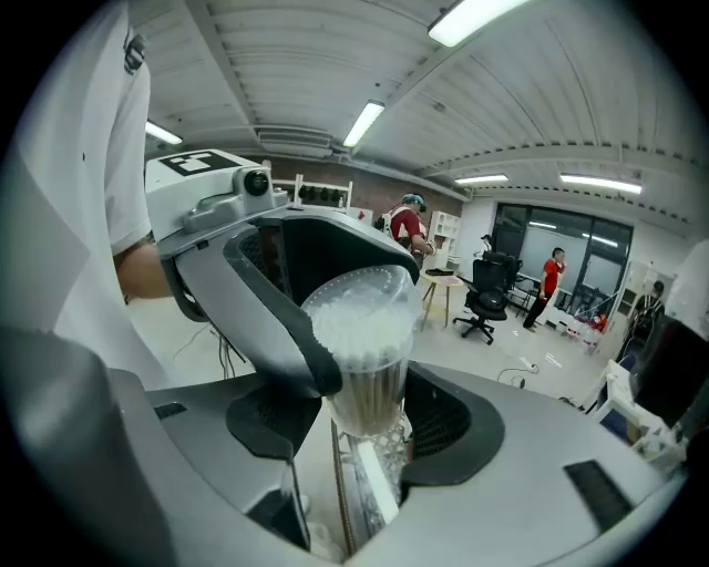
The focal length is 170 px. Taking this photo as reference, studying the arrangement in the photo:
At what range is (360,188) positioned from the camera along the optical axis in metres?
3.608

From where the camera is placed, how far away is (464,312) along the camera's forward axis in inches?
103.21

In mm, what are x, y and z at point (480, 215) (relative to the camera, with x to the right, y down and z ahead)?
(3370, -1917, 4013)

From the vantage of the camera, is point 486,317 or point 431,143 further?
point 431,143

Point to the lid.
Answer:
[360, 291]

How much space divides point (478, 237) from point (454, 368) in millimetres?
4151

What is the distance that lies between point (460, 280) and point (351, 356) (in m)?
2.266

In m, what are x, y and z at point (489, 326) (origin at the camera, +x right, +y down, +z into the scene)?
(1.865, 0.646, 2.074)

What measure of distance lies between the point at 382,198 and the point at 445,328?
3.227 m

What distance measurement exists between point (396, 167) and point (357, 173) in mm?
992

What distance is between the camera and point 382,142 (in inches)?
102.91

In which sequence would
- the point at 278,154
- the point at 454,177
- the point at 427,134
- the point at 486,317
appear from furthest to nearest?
the point at 454,177 > the point at 278,154 > the point at 427,134 > the point at 486,317

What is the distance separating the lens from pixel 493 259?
6.614 feet

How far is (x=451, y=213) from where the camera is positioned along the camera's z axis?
443.0 centimetres

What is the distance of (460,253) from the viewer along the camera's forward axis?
183.76 inches

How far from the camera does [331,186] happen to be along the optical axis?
296.1 centimetres

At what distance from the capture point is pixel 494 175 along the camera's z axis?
2.188m

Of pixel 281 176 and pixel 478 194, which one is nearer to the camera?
pixel 281 176
